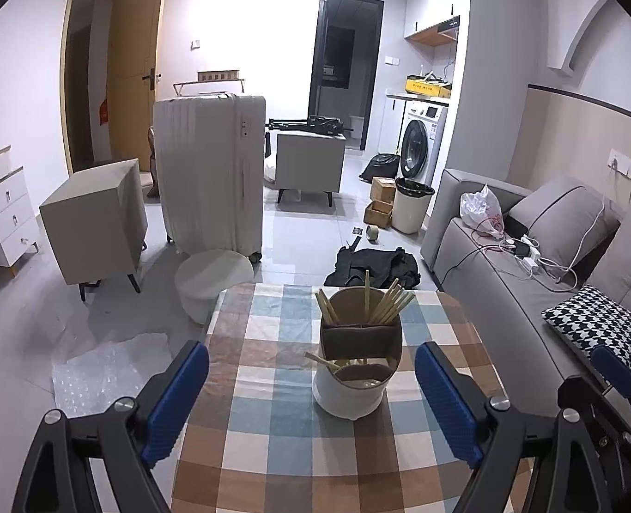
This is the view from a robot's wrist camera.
please estimate depth for the spot at (x=338, y=476)
No need to be exact. Tell me briefly.

The camera depth at the spot at (x=338, y=476) is 31 centimeters.

what depth is the spot at (x=341, y=106) at
No need to be exact. Tell me briefly.

The camera depth at the spot at (x=341, y=106) is 406 centimeters.

The spot at (x=98, y=271) — depth? No need to be exact. Use a full sentence.

The estimated depth of the spot at (x=98, y=271) from the camera is 89 centimeters.

How much is the distance from the spot at (x=338, y=476) to the spot at (x=174, y=187)? No need to be exact. Use a full sentence.

Going straight from the spot at (x=338, y=476) to the spot at (x=174, y=187) covers 112 centimeters.

Which is nearer to us in this shot, the spot at (x=108, y=384) or the spot at (x=174, y=187)? Use a full sentence.

The spot at (x=108, y=384) and the spot at (x=174, y=187) differ in depth, and the closer of them is the spot at (x=108, y=384).

